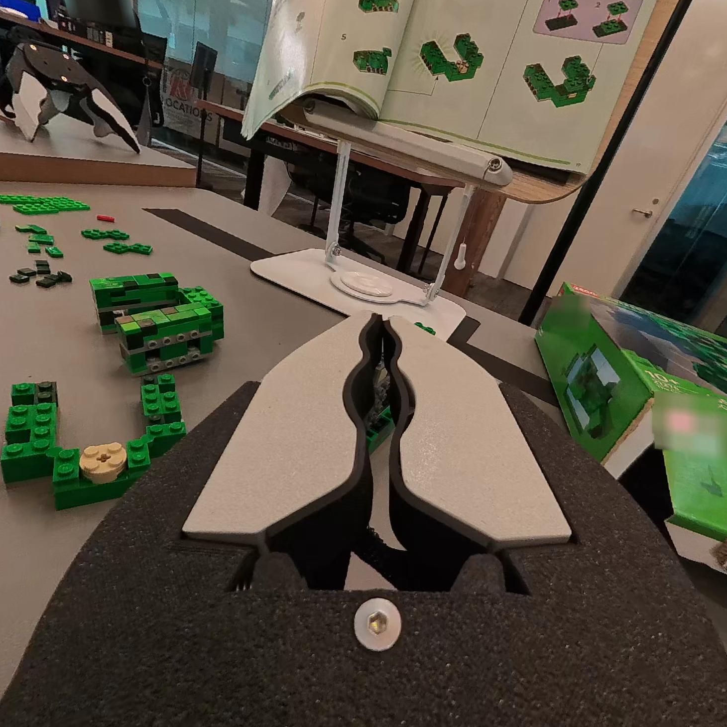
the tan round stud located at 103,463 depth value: 16.9 cm
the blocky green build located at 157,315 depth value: 24.1 cm
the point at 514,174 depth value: 33.9 cm
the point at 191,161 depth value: 456.5 cm
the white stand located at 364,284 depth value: 45.3 cm
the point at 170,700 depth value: 4.6 cm
